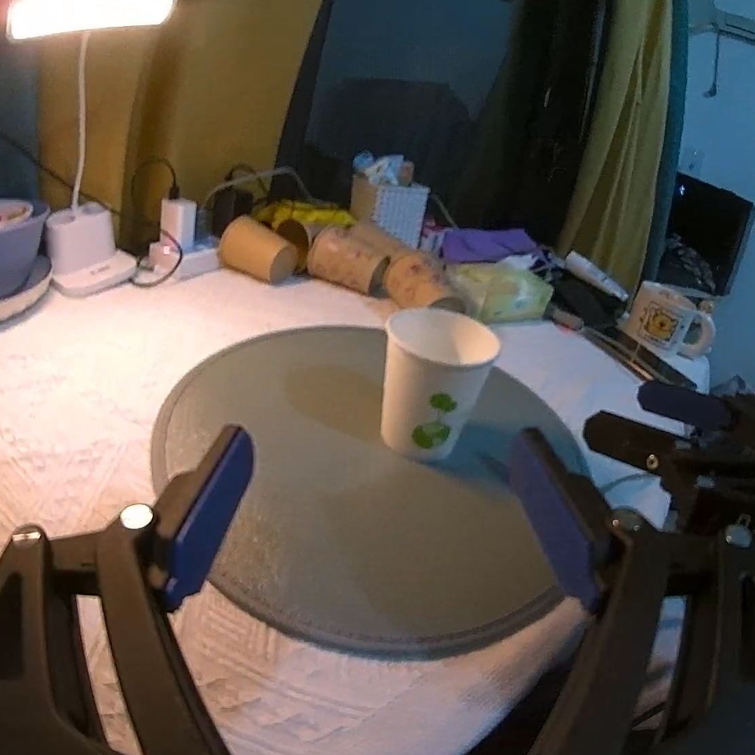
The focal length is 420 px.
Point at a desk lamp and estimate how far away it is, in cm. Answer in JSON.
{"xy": [85, 259], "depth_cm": 38.9}
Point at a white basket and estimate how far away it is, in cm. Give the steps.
Position in the image: (398, 209)
Opposite edges: (351, 203), (424, 217)
Size in the image = sqrt((424 - 351)^2 + (217 - 203)^2) = 74 px
Real size ≈ 11.7 cm
Distance from the camera = focal length * real size / size in the image = 420 * 11.7 / 74 = 66.4 cm
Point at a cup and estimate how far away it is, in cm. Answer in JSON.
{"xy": [428, 385], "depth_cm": 23.1}
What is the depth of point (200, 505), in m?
0.078
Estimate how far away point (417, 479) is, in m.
0.248
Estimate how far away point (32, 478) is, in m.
0.168
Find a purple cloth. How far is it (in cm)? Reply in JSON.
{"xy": [466, 246], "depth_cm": 67.1}
